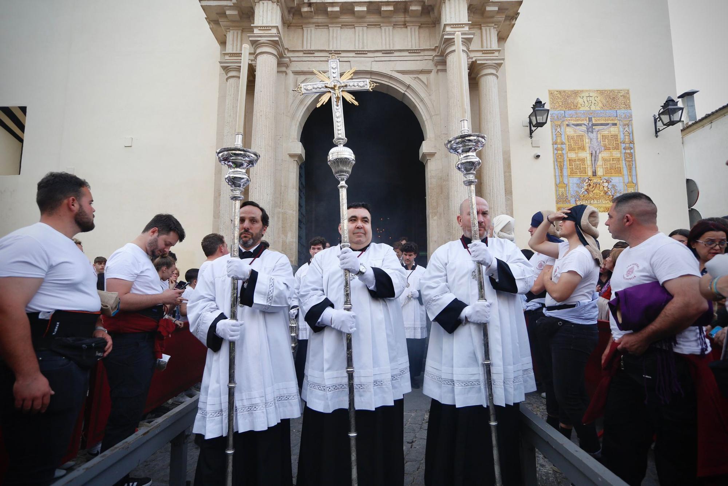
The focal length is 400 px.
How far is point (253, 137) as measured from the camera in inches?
311

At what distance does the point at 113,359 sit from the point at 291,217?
547cm

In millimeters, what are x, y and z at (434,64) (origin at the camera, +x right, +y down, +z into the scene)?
(1521, -3876, 8703)

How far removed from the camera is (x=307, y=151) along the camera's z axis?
13.6 meters

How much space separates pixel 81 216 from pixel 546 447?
10.5ft

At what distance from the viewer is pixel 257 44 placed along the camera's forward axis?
26.3 ft

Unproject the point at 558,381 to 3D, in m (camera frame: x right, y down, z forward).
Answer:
(1.58, 1.12, 3.26)

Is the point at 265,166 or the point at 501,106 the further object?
the point at 501,106

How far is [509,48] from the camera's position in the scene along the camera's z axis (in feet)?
32.3

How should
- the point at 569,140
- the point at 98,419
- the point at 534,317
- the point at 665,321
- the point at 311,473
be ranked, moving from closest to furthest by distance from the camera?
1. the point at 665,321
2. the point at 311,473
3. the point at 98,419
4. the point at 534,317
5. the point at 569,140

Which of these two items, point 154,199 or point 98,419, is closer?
point 98,419

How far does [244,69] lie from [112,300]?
71.5 inches

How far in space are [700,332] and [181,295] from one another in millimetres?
3695

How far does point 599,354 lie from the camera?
4.22 m

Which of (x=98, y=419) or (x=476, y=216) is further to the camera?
(x=98, y=419)

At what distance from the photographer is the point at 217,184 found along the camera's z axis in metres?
9.20

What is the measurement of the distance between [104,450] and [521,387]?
11.0 ft

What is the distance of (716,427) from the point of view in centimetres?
203

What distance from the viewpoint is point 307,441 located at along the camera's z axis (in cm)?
286

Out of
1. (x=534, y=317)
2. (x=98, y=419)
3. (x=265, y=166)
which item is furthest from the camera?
(x=265, y=166)

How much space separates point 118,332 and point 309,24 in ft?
25.8

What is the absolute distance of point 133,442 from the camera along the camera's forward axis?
2.31 metres

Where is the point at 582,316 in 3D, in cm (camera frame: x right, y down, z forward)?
(178, 60, 328)
